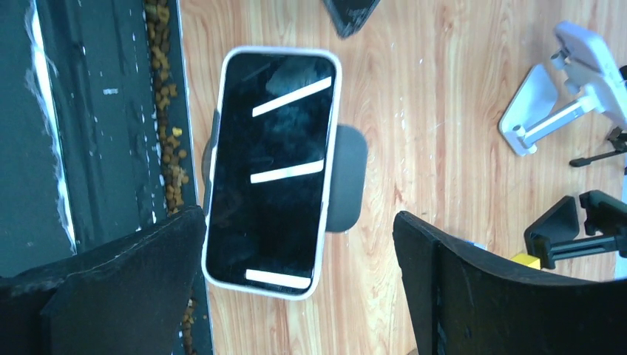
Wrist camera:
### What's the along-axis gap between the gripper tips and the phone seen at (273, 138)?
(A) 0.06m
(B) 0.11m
A

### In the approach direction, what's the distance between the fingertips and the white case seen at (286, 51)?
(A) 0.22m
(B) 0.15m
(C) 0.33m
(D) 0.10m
D

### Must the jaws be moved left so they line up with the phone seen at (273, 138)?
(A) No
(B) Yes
B

